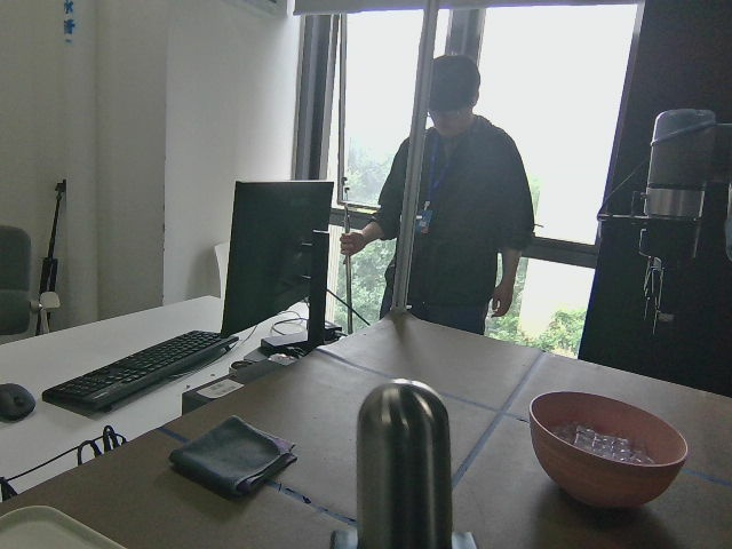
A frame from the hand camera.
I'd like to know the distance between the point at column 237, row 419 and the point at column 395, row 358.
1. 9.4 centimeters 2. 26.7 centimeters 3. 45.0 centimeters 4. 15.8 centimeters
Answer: 3
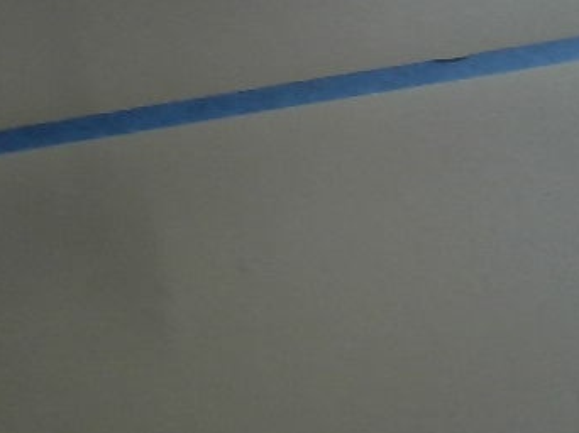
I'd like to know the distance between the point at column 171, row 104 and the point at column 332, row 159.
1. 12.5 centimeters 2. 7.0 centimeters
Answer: 2
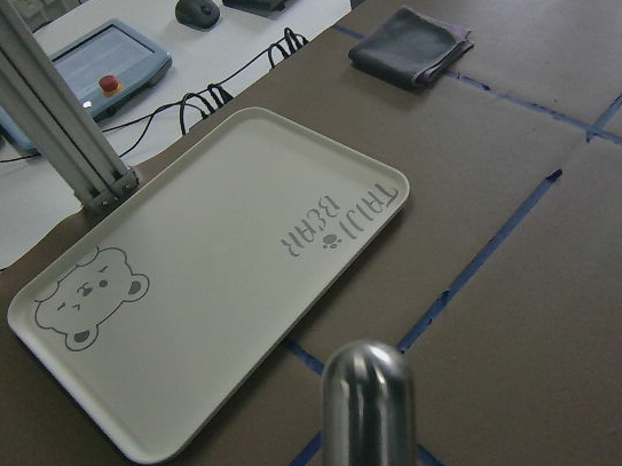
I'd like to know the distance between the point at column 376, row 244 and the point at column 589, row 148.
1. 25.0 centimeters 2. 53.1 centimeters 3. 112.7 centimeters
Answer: 1
